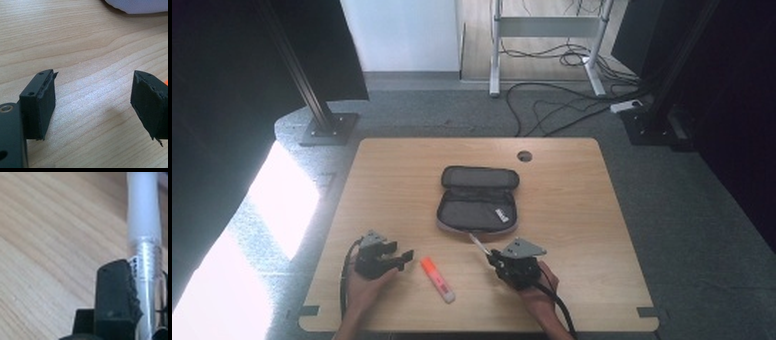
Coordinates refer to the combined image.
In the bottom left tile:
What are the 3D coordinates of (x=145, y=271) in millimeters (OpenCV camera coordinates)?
(16, 4, 92)

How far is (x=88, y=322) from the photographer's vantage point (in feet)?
0.281

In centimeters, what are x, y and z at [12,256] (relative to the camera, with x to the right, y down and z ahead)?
(-3.7, 0.1, 19.3)

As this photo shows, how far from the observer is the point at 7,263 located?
7.50 inches

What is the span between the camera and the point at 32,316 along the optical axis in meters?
0.168

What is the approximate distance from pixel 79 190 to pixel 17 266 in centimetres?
6.5

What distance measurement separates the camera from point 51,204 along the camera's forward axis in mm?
217

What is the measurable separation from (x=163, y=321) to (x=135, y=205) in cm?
4.0

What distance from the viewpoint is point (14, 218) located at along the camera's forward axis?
0.694ft

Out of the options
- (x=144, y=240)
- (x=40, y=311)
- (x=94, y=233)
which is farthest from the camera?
(x=94, y=233)

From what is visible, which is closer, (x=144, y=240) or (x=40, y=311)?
(x=144, y=240)

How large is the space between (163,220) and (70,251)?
56 mm

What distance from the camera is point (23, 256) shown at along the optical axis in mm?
192

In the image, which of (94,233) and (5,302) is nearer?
(5,302)

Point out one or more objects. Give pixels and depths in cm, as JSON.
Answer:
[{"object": "white pen", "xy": [142, 212], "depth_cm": 10.6}]

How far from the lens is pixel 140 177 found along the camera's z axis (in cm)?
12.2

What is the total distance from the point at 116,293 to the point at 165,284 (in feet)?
0.057

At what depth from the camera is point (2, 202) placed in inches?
8.74
